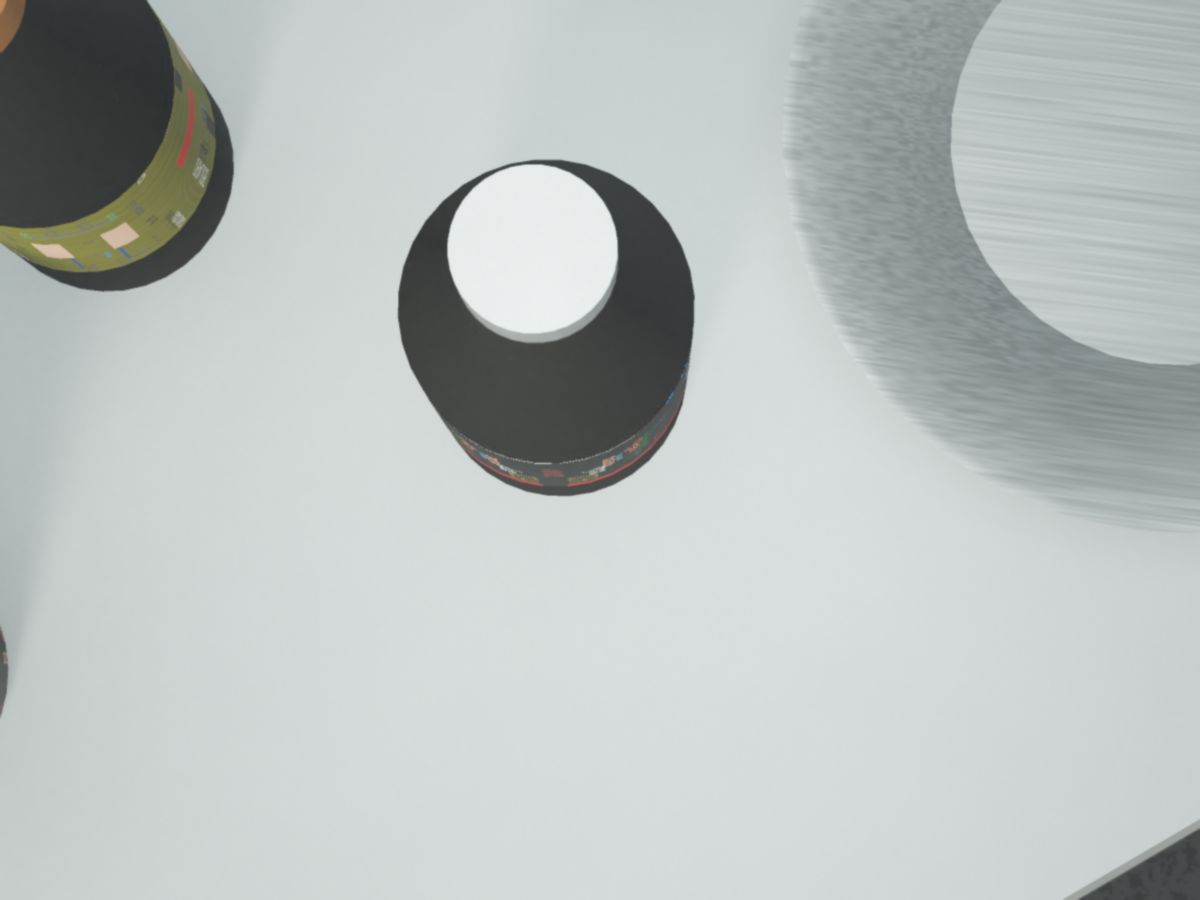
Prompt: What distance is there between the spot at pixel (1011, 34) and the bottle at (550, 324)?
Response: 0.266 meters.

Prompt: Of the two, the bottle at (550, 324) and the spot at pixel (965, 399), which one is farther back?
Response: The spot at pixel (965, 399).

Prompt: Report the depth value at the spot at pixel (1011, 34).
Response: 0.903 meters.

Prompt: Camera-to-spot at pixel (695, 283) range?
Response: 0.904 meters.

